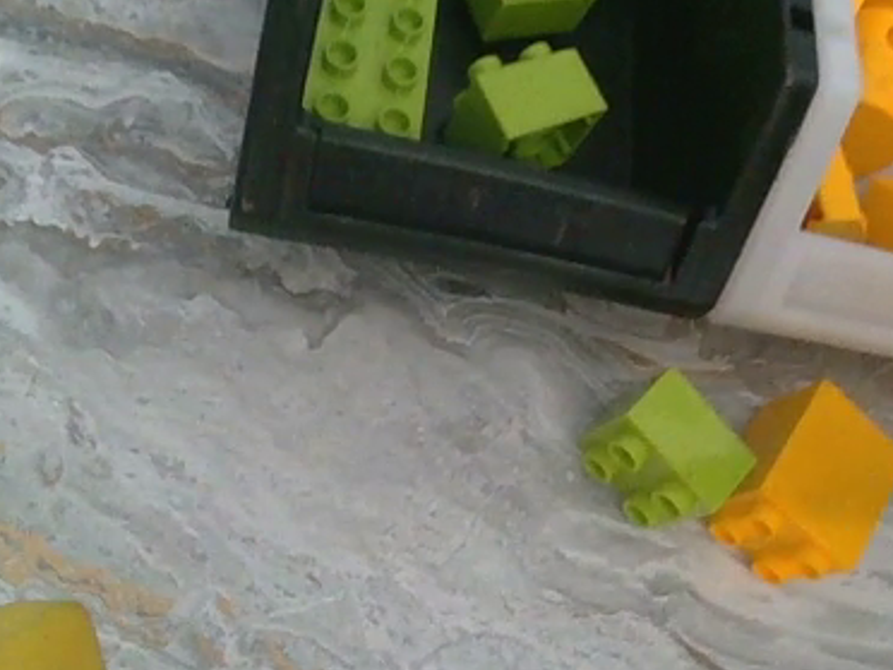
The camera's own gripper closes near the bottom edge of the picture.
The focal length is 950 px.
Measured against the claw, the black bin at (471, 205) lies left.
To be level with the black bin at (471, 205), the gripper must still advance 5.3 in.
